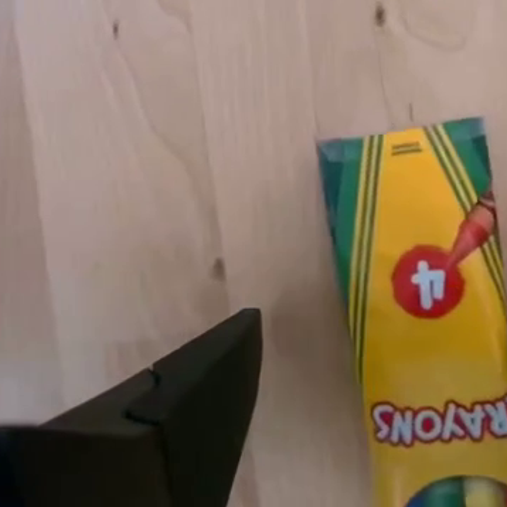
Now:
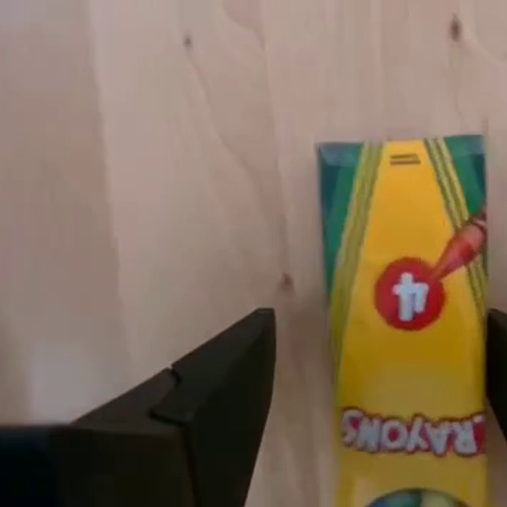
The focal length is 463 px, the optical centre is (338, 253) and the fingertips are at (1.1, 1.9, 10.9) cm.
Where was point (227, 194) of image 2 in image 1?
[159, 187]
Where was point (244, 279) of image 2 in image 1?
[177, 269]
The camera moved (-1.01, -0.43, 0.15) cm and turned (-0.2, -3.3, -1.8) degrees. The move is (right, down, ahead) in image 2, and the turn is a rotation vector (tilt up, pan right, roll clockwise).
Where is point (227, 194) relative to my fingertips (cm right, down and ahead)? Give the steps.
Same point in image 1: (159, 187)
Lens distortion: small
With the camera's turn undone = (159, 187) rotated by (0.2, 3.3, 1.8) degrees = (191, 182)
Shift in x = 191 − 227 = -36 px
Pixels from centre = 191 − 338 = -147 px
Depth = (focal length × move right − pixels from centre × move ahead) ÷ shift = (463 × (-1.01) − (-147) × 0.15) ÷ (-36) = (-467.63 − (-22.05)) ÷ (-36) = -445.58 ÷ (-36) = 12.4 cm
Right of the camera = (x − centre x) × depth ÷ focal length = (227 − 338) × 12.4 ÷ 463 = -3.0 cm
Down from the camera = (y − centre y) × depth ÷ focal length = (194 − 253) × 12.4 ÷ 463 = -1.6 cm
Offset = (right, down, depth) − fingertips = (-3.0, -1.6, 12.4) − (1.1, 1.9, 10.9) = (-4.1, -3.5, 1.5) cm
If I closed now, would that point be between the fingertips? no
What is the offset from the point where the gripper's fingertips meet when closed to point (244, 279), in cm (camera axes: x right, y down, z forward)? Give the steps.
Same point in image 1: (177, 269)
Lens distortion: small
With the camera's turn undone = (177, 269) rotated by (0.2, 3.3, 1.8) degrees = (206, 263)
Shift in x = 206 − 244 = -38 px
Pixels from centre = 206 − 338 = -132 px
Depth = (focal length × move right − pixels from centre × move ahead) ÷ shift = (463 × (-1.01) − (-132) × 0.15) ÷ (-38) = (-467.63 − (-19.8)) ÷ (-38) = -447.83 ÷ (-38) = 11.8 cm
Right of the camera = (x − centre x) × depth ÷ focal length = (244 − 338) × 11.8 ÷ 463 = -2.4 cm
Down from the camera = (y − centre y) × depth ÷ focal length = (279 − 253) × 11.8 ÷ 463 = 0.7 cm
Offset = (right, down, depth) − fingertips = (-2.4, 0.7, 11.8) − (1.1, 1.9, 10.9) = (-3.5, -1.2, 0.9) cm
If I closed now, would that point be between the fingertips? maybe
